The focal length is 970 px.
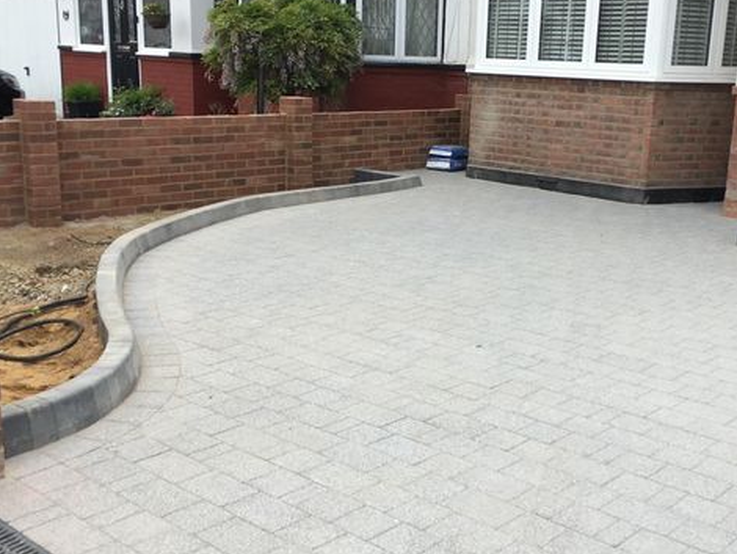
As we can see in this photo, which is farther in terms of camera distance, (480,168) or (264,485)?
(480,168)

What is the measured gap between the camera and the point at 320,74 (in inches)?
505

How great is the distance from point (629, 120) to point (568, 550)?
7.98 meters

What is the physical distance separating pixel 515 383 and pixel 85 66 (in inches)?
619

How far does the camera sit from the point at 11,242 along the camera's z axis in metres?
8.75

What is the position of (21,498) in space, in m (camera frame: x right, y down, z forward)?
(-1.33, 0.85, 3.84)

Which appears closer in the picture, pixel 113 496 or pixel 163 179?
pixel 113 496

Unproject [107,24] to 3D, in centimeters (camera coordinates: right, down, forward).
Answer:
(-466, -453, 1811)

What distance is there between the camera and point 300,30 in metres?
12.6

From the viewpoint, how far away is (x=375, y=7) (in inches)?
551

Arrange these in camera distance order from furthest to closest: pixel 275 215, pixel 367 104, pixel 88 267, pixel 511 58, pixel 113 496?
pixel 367 104 → pixel 511 58 → pixel 275 215 → pixel 88 267 → pixel 113 496

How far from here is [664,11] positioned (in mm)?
10227

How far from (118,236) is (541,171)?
508 cm

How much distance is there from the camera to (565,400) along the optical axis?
4794 mm

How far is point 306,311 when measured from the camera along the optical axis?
6.39m

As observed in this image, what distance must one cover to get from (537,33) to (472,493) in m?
8.68

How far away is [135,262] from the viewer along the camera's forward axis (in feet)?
25.3

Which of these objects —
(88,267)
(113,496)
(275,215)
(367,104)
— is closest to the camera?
(113,496)

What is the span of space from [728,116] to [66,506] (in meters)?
9.25

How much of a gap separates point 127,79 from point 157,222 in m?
9.67

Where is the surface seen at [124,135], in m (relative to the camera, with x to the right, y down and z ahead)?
(-2.37, -1.38, 9.81)

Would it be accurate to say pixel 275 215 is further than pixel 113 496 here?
Yes

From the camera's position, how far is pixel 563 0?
1117 centimetres
